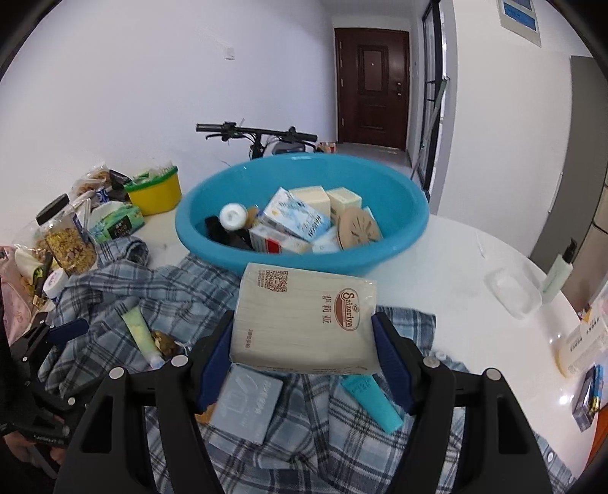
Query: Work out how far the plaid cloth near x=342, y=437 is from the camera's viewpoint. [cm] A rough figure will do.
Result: The depth is 15 centimeters.
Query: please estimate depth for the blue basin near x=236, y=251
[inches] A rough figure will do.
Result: That's 8 inches.
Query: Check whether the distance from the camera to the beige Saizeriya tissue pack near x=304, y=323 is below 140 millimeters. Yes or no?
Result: yes
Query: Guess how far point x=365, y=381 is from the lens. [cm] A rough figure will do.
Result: The camera is 18 centimeters from point x=365, y=381.
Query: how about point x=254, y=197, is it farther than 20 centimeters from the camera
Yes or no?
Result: yes
